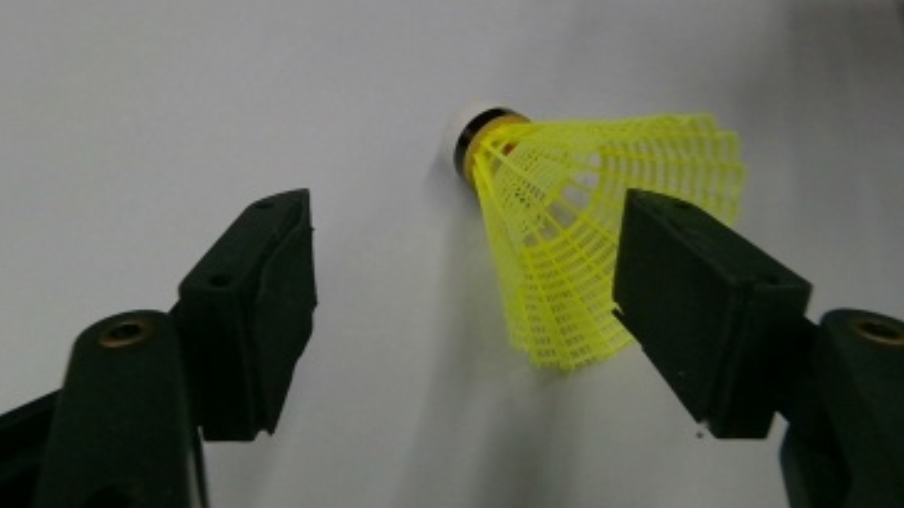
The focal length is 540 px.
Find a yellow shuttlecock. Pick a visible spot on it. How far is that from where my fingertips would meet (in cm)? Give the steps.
Where the fingertips would meet: pixel (478, 237), depth ≈ 11.2 cm
Yellow shuttlecock: pixel (568, 211), depth ≈ 16.2 cm
Forward = object depth − fingertip depth = 16.2 − 11.2 = 5.0 cm
Right of the fingertips ≈ 3.2 cm
Down from the fingertips ≈ -0.7 cm
Straight-line distance = √(forward² + right² + down²) = √(5.0² + 3.2² + (-0.7)²) = 6.0 cm
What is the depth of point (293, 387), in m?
0.143
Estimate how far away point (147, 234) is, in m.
0.179
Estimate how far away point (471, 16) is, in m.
0.234
